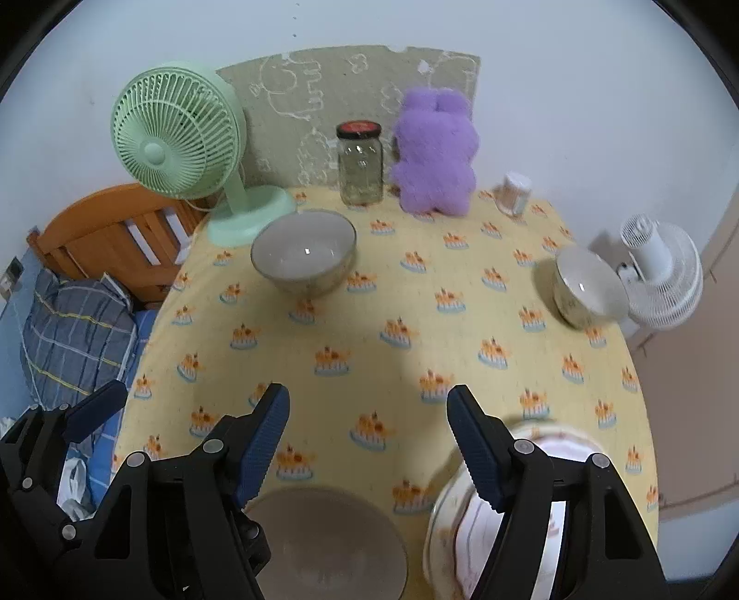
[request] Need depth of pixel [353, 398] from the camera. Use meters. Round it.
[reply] 0.28 m.
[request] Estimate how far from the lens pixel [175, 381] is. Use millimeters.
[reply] 283 mm.
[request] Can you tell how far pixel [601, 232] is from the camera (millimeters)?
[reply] 547 mm.
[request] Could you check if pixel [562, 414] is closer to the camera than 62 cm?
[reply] Yes.
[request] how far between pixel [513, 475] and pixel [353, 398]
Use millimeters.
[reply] 224 mm.
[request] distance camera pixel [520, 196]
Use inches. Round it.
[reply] 16 in.
